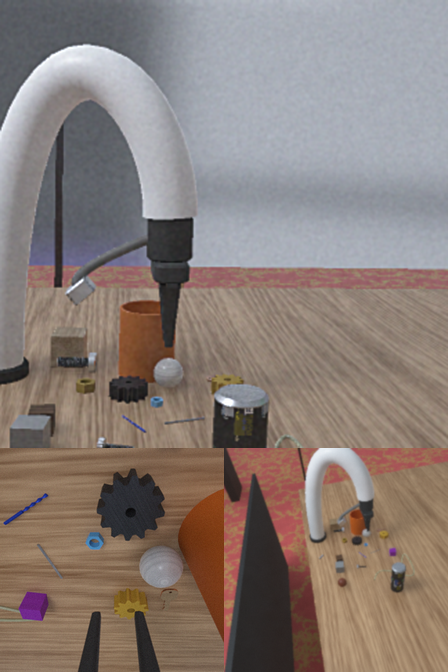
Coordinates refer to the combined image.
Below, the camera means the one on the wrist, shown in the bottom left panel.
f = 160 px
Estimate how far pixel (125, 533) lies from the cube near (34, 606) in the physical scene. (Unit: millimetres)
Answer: approximately 165 millimetres
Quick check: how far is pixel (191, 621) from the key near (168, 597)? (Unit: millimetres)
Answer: approximately 89 millimetres
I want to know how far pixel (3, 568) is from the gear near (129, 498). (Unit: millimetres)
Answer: approximately 182 millimetres
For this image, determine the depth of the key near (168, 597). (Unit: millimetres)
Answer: approximately 232 millimetres
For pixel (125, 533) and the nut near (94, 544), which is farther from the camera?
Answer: the nut near (94, 544)
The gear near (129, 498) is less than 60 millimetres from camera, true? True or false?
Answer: false
